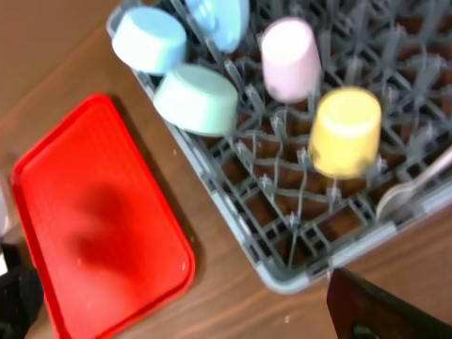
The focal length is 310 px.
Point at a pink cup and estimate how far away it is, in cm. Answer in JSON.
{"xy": [288, 45], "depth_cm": 34.5}
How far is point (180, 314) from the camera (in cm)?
45.9
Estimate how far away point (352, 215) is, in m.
0.38
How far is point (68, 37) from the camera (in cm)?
65.3
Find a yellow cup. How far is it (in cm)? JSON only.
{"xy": [347, 127], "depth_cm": 31.2}
